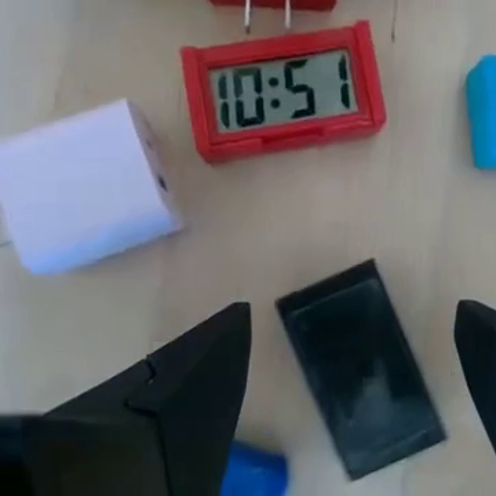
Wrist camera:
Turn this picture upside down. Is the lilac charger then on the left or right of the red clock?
Right.
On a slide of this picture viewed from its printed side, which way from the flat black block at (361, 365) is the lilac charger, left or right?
Left.
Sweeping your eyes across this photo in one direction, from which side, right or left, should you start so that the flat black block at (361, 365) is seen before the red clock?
Right.
